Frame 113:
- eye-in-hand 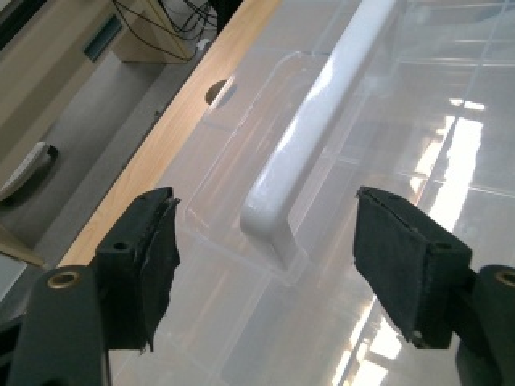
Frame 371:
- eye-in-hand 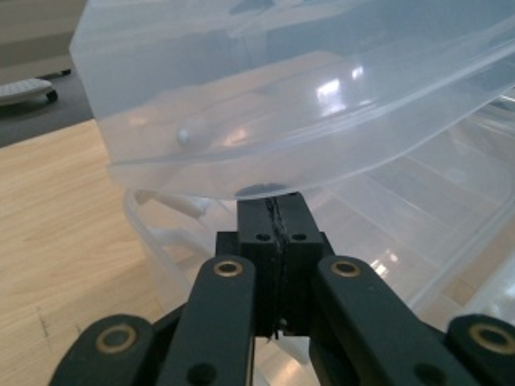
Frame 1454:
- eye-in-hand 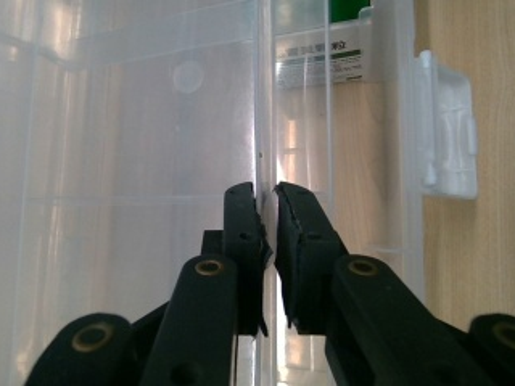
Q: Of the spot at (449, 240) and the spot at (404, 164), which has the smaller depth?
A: The spot at (404, 164).
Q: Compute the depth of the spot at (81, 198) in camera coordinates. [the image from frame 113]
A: 1.50m.
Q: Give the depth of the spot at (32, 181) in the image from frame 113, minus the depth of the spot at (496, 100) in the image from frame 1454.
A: 1.48m.
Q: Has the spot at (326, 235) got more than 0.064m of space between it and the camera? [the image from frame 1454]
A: Yes.
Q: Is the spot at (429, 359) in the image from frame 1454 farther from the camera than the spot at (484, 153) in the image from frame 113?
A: No.
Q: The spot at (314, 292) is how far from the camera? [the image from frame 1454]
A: 0.08m.
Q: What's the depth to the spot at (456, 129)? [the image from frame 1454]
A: 0.19m.
